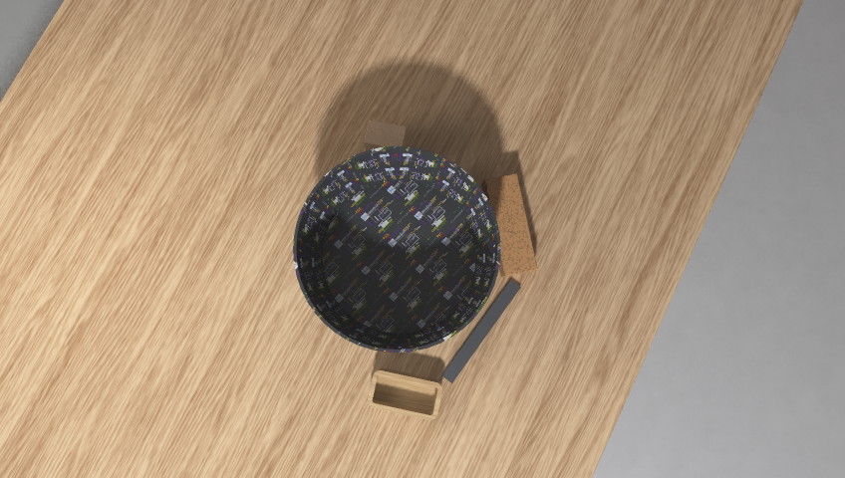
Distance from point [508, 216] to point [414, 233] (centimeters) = 13.0 centimeters
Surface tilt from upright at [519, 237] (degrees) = 90 deg
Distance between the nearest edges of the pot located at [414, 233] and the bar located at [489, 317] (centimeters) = 3.3 centimeters
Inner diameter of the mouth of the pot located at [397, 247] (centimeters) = 23.2 centimeters
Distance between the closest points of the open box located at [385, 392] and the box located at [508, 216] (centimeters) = 16.3 centimeters
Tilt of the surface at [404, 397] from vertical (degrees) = 90 deg
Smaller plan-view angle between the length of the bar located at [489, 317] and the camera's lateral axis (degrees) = 53 deg
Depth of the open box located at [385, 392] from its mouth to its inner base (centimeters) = 2.2 centimeters
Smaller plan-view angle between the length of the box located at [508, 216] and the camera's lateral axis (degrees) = 79 deg
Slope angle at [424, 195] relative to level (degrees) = 0 deg
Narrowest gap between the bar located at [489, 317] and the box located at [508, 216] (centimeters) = 0.6 centimeters
